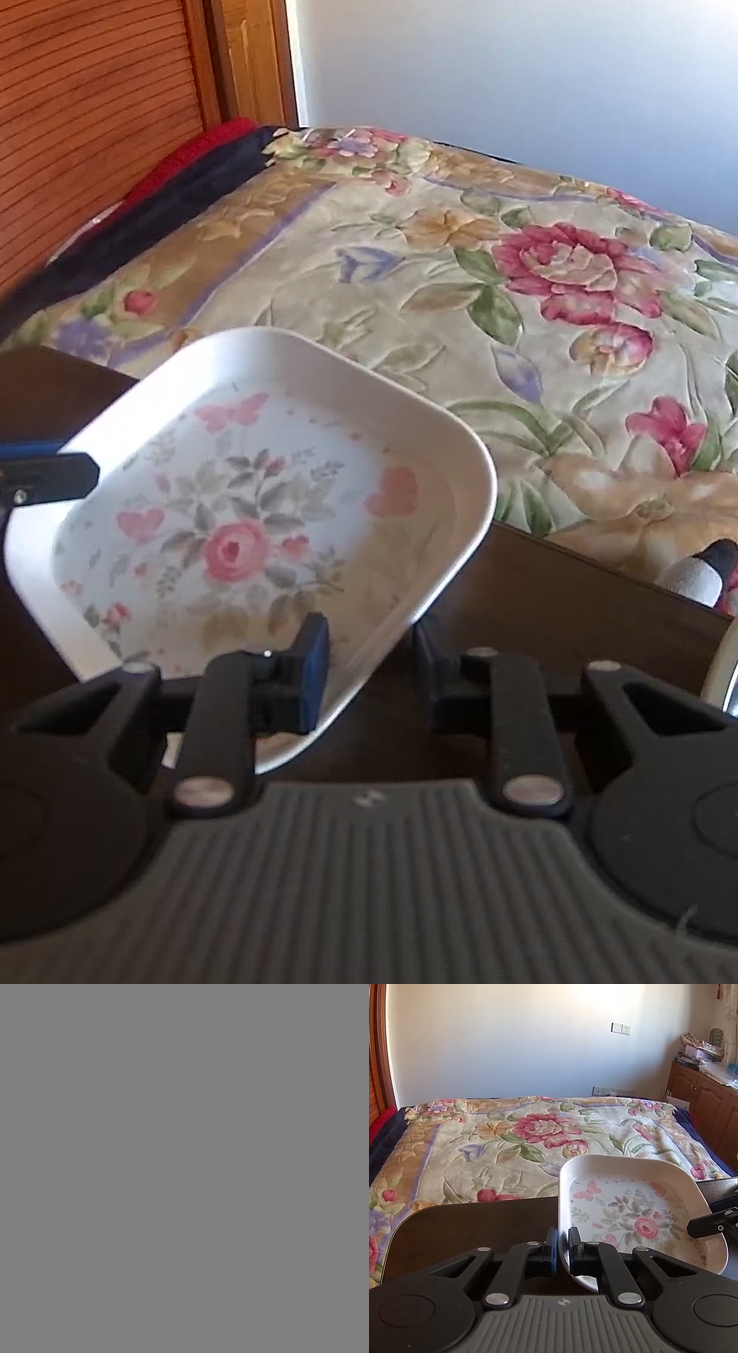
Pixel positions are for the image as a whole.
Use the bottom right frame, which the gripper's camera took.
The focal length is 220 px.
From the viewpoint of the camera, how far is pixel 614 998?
1.36 metres

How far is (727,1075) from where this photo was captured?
3.985 feet

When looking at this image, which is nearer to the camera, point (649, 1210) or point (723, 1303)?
point (723, 1303)

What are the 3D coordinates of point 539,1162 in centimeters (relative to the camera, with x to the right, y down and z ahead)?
(-4.3, -1.8, 69.4)

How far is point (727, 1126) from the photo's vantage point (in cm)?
121.5

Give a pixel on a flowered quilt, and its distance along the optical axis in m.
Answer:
(532, 1140), 0.792 m

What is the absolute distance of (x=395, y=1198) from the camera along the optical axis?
47.7 cm

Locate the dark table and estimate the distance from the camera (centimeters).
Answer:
[472,1229], 17.5 centimeters

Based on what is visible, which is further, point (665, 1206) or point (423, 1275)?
point (665, 1206)

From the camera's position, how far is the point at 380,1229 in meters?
0.39

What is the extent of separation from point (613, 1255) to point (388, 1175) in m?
0.67

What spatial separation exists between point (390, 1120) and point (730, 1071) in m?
2.22

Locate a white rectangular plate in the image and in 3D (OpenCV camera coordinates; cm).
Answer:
(626,1213), at (6.5, 4.0, 19.1)

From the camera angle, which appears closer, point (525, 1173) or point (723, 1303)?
point (723, 1303)

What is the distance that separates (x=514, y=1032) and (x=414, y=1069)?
0.86 m

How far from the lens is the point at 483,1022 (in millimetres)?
1372

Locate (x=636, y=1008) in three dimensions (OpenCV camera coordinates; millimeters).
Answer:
(662, -1348, 1421)

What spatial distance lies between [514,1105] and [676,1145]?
2.495 ft

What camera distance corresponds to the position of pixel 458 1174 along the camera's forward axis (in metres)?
0.61

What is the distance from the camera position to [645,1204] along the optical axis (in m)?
0.20
